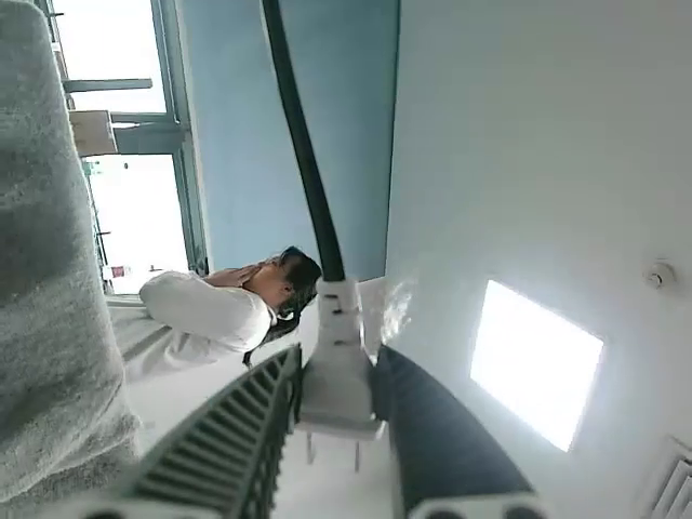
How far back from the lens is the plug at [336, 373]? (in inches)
4.9 inches
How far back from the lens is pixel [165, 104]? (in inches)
92.3 inches
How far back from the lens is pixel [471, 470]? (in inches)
3.4 inches
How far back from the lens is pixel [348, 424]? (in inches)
4.8 inches
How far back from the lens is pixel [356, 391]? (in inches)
4.9 inches
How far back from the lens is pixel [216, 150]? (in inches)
88.7 inches
